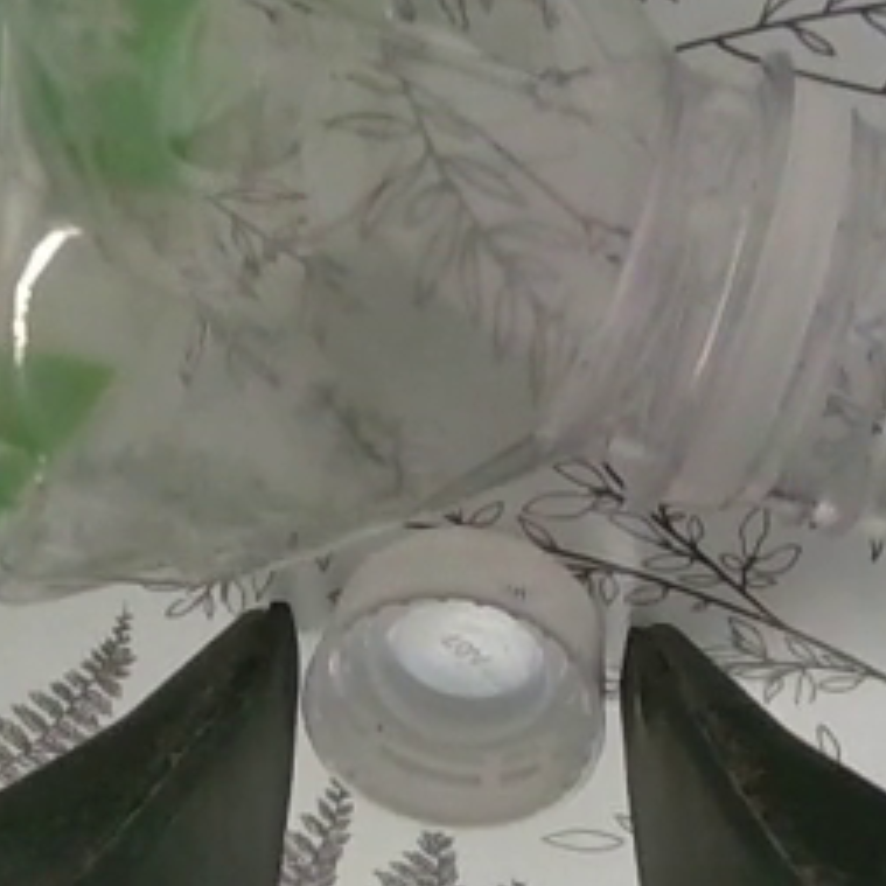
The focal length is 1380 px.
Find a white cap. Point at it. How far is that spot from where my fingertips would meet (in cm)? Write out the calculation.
Where the fingertips would meet: at (456, 644), depth ≈ 14.9 cm
White cap: at (453, 667), depth ≈ 14.3 cm
Forward = object depth − fingertip depth = 14.3 − 14.9 = -0.6 cm
Right of the fingertips ≈ 0.0 cm
Down from the fingertips ≈ 0.2 cm
Total distance = √(forward² + right² + down²) = √((-0.6)² + 0.0² + 0.2²) = 0.6 cm
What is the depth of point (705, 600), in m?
0.146
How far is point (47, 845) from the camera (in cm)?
8.4
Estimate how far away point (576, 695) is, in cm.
14.3
